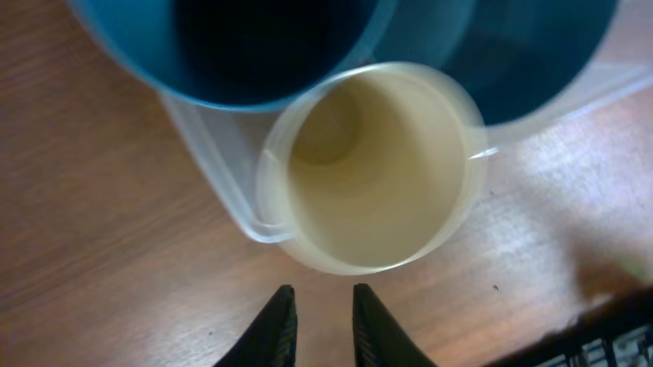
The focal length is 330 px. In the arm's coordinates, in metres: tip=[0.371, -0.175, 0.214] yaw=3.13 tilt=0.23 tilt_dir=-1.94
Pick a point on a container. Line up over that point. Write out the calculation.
Container: pixel (222, 136)
Where the gripper would land: (316, 241)
Error right in the image: about -0.063 m
Error up in the image: about 0.030 m
Image right, in the arm's axes = (cos(yaw), sin(yaw)) = (cos(3.13), sin(3.13)) = (-1.000, 0.012)
Image up, in the arm's axes = (-sin(yaw), cos(yaw)) = (-0.012, -1.000)
Move = error right * image right + error up * image up = -0.063 * (-1.000, 0.012) + 0.030 * (-0.012, -1.000) = (0.063, -0.031) m
Target = tip + move = (0.371, -0.175) + (0.063, -0.031) = (0.434, -0.206) m
Distance to move = sqrt(0.063^2 + (-0.031)^2) = 0.070 m
Lined up to begin with (within 0.02 m)? 0.070 >= 0.02, so no
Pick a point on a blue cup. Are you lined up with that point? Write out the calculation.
Blue cup: pixel (232, 54)
Where the gripper would land: (316, 241)
Error right in the image: about -0.060 m
Error up in the image: about 0.091 m
Image right, in the arm's axes = (cos(yaw), sin(yaw)) = (cos(3.13), sin(3.13)) = (-1.000, 0.012)
Image up, in the arm's axes = (-sin(yaw), cos(yaw)) = (-0.012, -1.000)
Move = error right * image right + error up * image up = -0.060 * (-1.000, 0.012) + 0.091 * (-0.012, -1.000) = (0.059, -0.092) m
Target = tip + move = (0.371, -0.175) + (0.059, -0.092) = (0.430, -0.267) m
Distance to move = sqrt(0.059^2 + (-0.092)^2) = 0.109 m
Lined up (within 0.02 m)? 0.109 >= 0.02, so no
